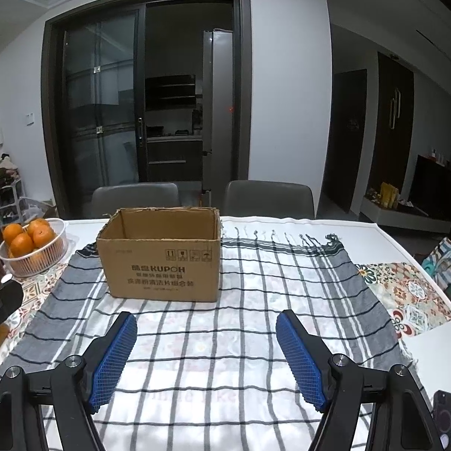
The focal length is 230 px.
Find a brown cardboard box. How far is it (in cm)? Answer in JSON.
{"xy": [155, 253], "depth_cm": 39.9}
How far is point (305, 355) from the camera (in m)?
0.079
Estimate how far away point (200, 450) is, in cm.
22.4
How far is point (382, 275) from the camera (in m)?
0.524
